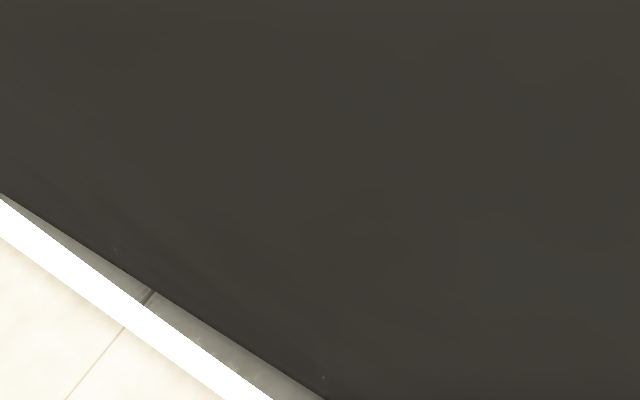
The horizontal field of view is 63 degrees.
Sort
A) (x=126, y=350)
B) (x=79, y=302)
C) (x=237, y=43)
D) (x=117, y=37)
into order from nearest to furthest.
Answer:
(x=237, y=43), (x=117, y=37), (x=126, y=350), (x=79, y=302)

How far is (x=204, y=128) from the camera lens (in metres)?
0.275

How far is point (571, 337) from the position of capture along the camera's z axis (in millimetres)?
225

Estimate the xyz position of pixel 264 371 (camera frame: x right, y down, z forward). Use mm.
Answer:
(-110, 340, 1037)

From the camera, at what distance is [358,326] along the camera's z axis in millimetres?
415

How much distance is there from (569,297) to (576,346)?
4.3cm

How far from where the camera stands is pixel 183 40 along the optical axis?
0.215 metres

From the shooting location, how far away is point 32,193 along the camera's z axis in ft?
3.467

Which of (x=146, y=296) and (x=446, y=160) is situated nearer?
(x=446, y=160)

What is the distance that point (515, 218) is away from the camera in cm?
18.0

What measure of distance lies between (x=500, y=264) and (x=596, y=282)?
0.121 feet

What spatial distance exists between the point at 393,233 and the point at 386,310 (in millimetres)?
113

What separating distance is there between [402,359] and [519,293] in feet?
0.711

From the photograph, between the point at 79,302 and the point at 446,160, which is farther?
the point at 79,302

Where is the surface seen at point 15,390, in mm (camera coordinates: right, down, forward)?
(-674, 422, 1159)

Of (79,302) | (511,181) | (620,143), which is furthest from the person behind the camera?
(79,302)

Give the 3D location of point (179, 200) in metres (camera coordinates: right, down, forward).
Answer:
(-0.114, 0.000, 0.425)

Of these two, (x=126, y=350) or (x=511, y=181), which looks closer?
(x=511, y=181)

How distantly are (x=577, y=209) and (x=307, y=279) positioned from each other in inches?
10.07

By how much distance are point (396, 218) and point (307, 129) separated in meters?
0.056

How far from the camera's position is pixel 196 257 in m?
0.581

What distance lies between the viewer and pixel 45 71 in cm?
35.6

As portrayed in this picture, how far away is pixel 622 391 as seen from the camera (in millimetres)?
238
